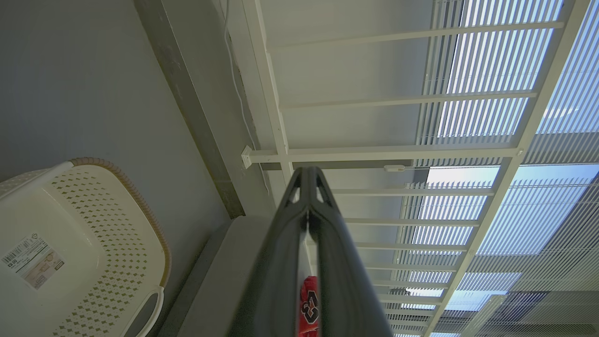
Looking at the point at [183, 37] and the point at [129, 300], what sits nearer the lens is the point at [129, 300].
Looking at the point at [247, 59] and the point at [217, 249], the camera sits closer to the point at [217, 249].
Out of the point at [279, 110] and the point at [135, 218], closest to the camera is the point at [135, 218].
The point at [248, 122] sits 999 mm from the camera.
